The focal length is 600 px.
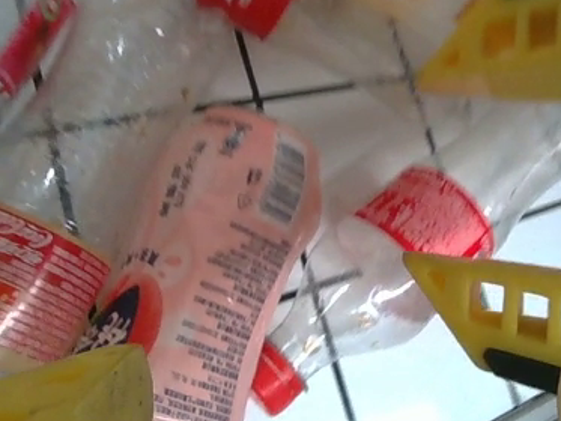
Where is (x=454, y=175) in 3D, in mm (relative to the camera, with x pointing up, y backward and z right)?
(17, -283, 85)

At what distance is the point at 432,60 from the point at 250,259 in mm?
106

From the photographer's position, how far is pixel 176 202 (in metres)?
0.230

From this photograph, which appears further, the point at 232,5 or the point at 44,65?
the point at 232,5

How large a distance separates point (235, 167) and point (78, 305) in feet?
0.238

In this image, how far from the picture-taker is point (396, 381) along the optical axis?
30.7 centimetres

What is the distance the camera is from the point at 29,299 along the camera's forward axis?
20.1cm

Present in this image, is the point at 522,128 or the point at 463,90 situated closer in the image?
the point at 463,90

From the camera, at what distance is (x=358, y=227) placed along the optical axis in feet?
0.903

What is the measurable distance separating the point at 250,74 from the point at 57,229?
14.1 centimetres

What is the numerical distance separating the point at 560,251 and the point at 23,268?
1.006 feet

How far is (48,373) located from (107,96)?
0.213 m

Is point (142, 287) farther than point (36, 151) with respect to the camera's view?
No

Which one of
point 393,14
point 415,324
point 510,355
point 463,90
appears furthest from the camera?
point 393,14

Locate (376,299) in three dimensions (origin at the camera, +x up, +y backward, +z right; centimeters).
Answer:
(-4.6, -30.7, 5.0)

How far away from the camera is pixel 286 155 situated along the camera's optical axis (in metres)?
0.235

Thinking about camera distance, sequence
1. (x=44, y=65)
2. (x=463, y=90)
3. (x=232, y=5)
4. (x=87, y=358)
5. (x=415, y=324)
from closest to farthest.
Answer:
(x=87, y=358) < (x=463, y=90) < (x=44, y=65) < (x=232, y=5) < (x=415, y=324)

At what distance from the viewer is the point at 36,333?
0.668 ft

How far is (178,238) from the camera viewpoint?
0.226m

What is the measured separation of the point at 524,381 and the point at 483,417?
0.673ft

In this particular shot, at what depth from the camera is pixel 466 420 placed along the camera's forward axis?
31.7cm

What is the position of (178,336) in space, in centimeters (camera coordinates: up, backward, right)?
(-4.3, -21.3, -3.4)

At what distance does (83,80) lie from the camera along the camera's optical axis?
0.274m
